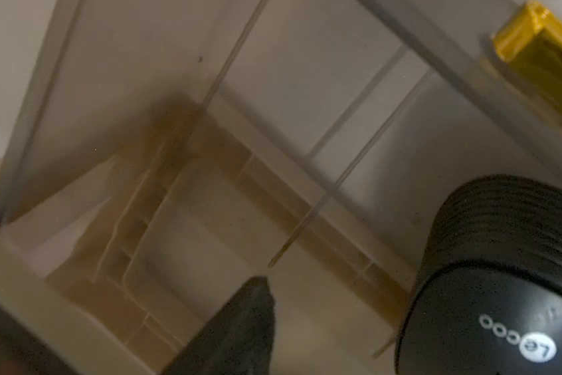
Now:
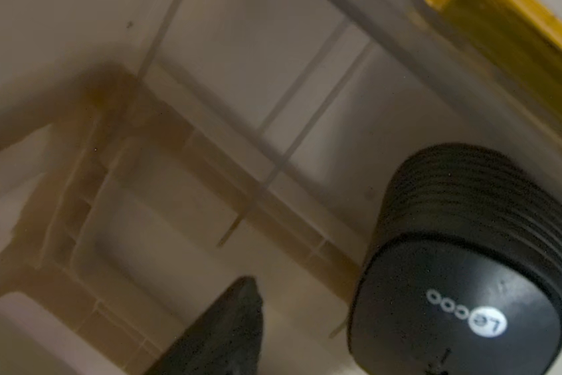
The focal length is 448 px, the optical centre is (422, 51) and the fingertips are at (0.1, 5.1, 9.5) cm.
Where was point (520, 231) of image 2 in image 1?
out of view
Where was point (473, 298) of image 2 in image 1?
[524, 324]
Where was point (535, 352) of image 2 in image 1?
out of view
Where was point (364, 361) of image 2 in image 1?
out of view
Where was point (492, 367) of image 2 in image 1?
out of view
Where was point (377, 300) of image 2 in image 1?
[428, 323]
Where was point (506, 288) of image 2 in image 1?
[556, 315]
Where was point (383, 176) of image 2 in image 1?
[431, 204]
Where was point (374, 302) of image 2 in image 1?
[426, 326]
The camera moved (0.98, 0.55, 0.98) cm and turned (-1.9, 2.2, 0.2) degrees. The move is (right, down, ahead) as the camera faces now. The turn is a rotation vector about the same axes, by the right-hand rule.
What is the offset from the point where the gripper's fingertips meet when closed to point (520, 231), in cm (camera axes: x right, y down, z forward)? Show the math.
In image 1: out of view, so can't triangulate
Estimated depth ≈ 12.0 cm
Right of the camera ≈ 2.6 cm
Down from the camera ≈ 4.5 cm
Offset = (right, down, depth) - fingertips = (2.6, 4.5, 12.0) - (0.1, 5.1, 9.5) = (2.5, -0.6, 2.5) cm
Would the fingertips close on that exact spot? no
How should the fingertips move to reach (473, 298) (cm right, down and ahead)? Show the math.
In image 1: (524, 324)
Lens distortion: small
With the camera's turn undone = (524, 324) rotated by (1.9, -2.2, -0.2) degrees = (505, 302)
Disparity in x = 505 - 473 = 32 px
Pixels from centre = 505 - 422 = 83 px
Depth = (focal length · move right - pixels from centre · move ahead) / disparity = (448 · 0.98 - 83 · 0.98) / 32 = (439.04 - 81.34) / 32 = 357.7 / 32 = 11.2 cm
Right of the camera ≈ 1.3 cm
Down from the camera ≈ 5.8 cm
Offset = (right, down, depth) - fingertips = (1.3, 5.8, 11.2) - (0.1, 5.1, 9.5) = (1.2, 0.7, 1.7) cm
Would the fingertips close on that exact spot? maybe
